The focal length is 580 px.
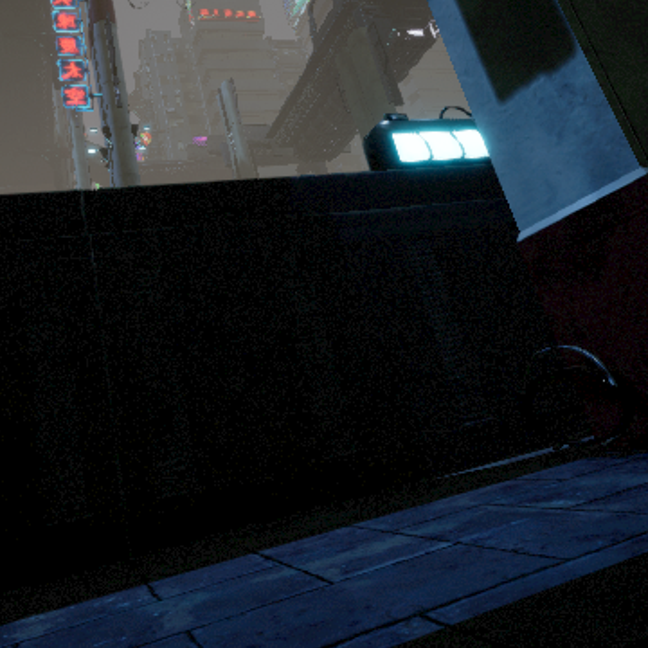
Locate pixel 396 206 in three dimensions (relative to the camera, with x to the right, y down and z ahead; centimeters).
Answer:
(50, -85, 412)

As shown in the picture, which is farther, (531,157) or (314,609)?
(531,157)

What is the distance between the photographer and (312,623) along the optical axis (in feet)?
4.69

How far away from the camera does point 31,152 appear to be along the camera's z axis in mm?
46805

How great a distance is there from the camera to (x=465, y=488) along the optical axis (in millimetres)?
2956

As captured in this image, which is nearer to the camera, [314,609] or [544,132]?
[314,609]

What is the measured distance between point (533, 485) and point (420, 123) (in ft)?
9.21

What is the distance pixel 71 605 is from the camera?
208 centimetres

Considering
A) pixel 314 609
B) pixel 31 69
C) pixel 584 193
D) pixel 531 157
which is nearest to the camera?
pixel 314 609

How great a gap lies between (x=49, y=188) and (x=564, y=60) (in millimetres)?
61850

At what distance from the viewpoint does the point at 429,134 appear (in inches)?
174

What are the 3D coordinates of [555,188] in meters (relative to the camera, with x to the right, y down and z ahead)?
(1.17, -0.72, 3.11)

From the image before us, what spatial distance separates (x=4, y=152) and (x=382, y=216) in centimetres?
5406

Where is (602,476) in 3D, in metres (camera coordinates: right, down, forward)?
(1.05, 0.56, 2.58)

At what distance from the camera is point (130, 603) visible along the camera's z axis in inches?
76.6

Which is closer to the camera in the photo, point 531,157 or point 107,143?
point 531,157

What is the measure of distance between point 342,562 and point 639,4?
123 inches

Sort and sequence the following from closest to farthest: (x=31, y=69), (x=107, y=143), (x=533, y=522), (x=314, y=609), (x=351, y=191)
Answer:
(x=314, y=609)
(x=533, y=522)
(x=351, y=191)
(x=107, y=143)
(x=31, y=69)

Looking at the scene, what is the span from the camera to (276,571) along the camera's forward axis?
2.01 m

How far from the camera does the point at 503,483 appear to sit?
2.89 m

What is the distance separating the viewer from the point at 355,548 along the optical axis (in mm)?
2133

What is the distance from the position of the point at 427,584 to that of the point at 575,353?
6.47 ft

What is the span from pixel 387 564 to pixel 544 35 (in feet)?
8.56
